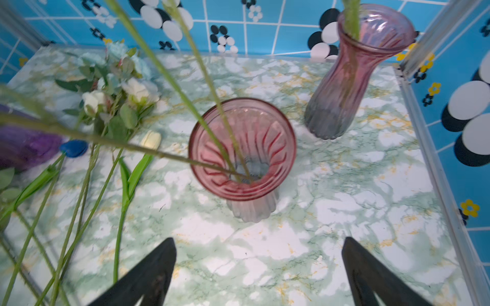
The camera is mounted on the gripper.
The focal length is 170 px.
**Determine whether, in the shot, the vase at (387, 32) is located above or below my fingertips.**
above

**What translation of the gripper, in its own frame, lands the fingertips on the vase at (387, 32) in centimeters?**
18.9 to the right, 11.9 up and 23.2 forward

